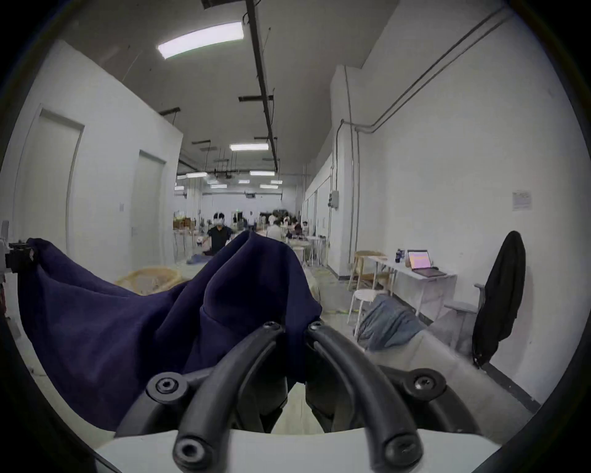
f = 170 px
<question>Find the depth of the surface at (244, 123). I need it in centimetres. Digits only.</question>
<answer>603.6</answer>
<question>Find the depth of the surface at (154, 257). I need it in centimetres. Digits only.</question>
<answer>254.1</answer>
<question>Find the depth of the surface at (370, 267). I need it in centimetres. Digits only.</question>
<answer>261.3</answer>
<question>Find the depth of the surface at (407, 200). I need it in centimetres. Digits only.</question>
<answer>216.6</answer>
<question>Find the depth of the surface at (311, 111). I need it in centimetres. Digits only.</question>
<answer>522.3</answer>
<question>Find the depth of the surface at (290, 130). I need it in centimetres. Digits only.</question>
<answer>653.7</answer>
